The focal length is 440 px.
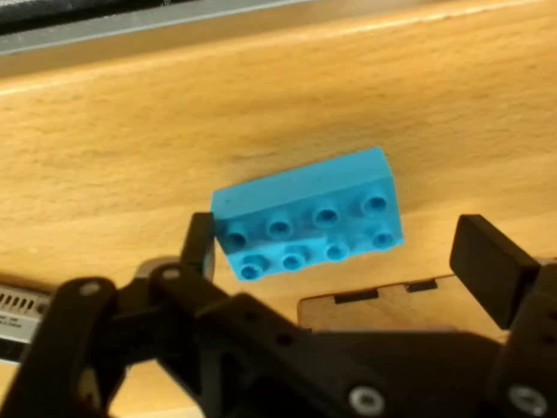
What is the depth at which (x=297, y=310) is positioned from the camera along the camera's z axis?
0.729 ft

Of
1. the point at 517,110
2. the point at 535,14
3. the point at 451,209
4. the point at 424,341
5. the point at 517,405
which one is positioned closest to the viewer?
the point at 517,405

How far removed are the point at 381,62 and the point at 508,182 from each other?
0.253 ft

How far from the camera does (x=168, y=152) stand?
0.537 ft

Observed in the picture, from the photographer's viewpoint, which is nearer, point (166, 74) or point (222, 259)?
point (166, 74)

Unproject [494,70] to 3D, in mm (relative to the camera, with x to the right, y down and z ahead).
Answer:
(72, -47, 152)

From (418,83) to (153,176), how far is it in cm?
10.2

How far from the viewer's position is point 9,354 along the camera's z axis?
199 millimetres

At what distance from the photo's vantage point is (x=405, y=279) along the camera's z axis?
0.704ft

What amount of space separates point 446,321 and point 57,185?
179 mm

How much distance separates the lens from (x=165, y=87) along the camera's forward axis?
148mm

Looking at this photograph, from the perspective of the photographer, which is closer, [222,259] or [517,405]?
[517,405]

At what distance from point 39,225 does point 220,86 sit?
0.329 ft

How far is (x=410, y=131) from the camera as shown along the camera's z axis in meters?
0.164

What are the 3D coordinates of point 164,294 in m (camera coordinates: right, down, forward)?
(-0.028, 0.021, 0.105)

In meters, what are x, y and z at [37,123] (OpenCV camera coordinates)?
(-0.086, -0.031, 0.153)

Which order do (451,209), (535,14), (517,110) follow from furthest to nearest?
(451,209), (517,110), (535,14)

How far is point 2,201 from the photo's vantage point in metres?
0.173

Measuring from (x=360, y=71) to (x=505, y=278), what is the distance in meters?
0.079

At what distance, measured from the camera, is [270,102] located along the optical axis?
0.504 feet

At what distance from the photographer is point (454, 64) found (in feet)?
0.491

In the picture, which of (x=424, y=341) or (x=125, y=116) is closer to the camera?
(x=424, y=341)
